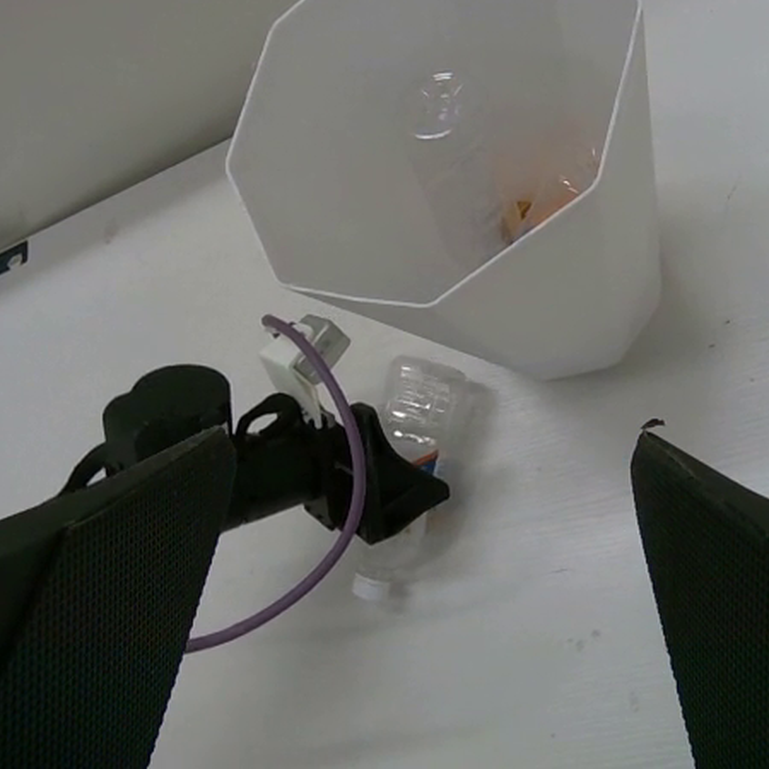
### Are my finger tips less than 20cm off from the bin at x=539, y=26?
No.

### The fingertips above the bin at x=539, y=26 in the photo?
No.

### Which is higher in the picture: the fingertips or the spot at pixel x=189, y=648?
The fingertips.

